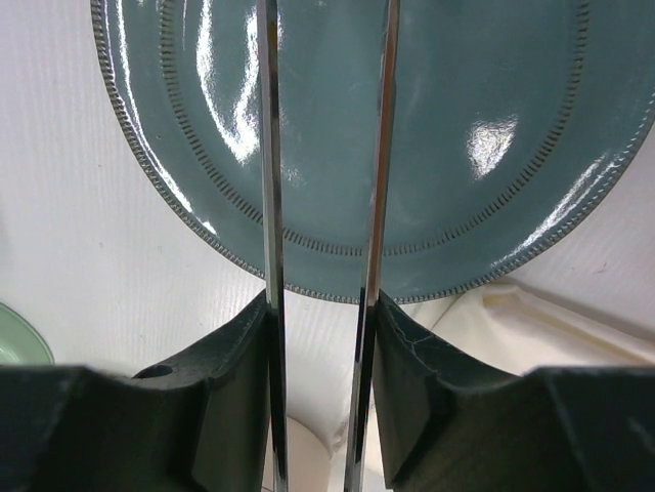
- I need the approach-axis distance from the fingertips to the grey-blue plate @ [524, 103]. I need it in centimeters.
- 6.2 cm
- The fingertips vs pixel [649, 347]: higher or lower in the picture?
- higher
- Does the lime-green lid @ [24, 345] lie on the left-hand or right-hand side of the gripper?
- left
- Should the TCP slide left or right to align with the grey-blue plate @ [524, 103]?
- right
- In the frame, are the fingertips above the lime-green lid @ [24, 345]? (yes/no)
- yes
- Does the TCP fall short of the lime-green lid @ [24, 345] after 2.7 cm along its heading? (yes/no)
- yes
